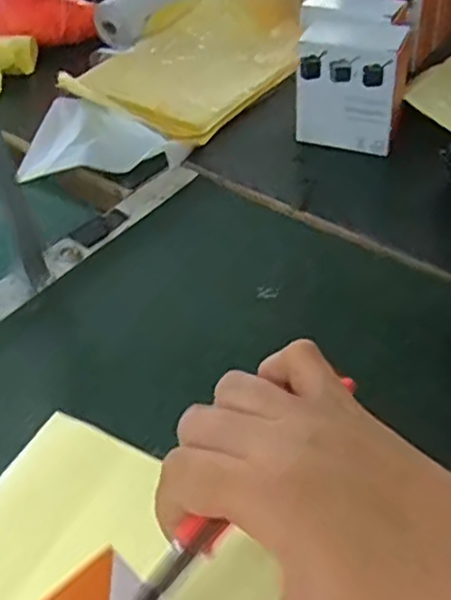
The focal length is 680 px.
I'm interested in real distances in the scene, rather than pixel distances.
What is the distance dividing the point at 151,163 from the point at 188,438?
1.433ft

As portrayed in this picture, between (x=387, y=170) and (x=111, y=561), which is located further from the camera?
(x=387, y=170)

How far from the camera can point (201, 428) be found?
0.281 metres

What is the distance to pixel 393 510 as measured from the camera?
250 mm

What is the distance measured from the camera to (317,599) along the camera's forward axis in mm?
240

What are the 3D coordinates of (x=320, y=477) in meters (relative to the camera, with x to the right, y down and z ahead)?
(0.034, 0.064, 0.251)

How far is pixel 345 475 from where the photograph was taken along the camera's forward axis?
0.256 m

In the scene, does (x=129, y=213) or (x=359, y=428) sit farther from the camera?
(x=129, y=213)

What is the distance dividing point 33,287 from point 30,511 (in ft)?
0.602

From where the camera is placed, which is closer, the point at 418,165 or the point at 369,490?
the point at 369,490

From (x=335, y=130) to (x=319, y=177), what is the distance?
51 mm

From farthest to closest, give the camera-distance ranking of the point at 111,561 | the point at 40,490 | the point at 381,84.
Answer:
the point at 381,84
the point at 40,490
the point at 111,561

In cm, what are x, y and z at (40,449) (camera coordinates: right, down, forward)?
(-12.3, 9.9, 46.7)

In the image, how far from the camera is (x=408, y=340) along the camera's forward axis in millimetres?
495

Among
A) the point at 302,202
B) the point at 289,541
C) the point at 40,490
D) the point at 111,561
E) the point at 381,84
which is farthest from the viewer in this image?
the point at 302,202

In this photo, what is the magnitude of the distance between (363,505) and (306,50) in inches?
19.84

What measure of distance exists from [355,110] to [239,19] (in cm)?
29.5

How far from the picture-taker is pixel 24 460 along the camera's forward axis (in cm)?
46.4

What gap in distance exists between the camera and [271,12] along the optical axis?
92.0 centimetres

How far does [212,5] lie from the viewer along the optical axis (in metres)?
0.876

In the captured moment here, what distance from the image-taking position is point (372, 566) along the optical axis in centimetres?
23.9

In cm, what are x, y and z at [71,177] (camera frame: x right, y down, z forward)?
(-15.5, -12.4, 68.8)

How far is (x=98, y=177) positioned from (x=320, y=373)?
0.443 metres
